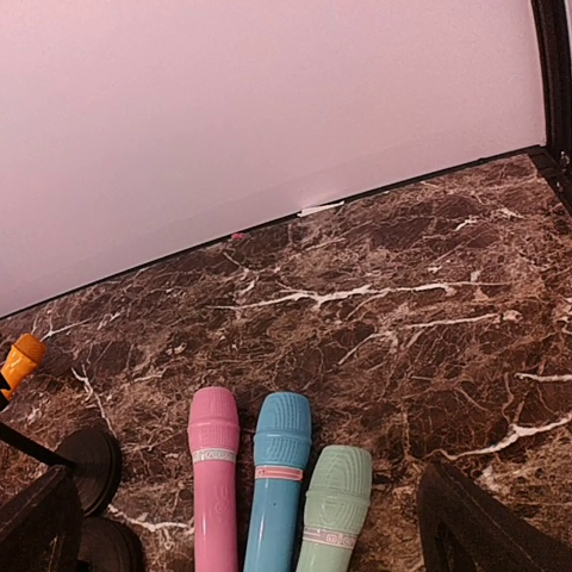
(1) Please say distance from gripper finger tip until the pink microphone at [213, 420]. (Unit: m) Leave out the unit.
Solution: 0.240
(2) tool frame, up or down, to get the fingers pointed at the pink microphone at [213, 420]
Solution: down
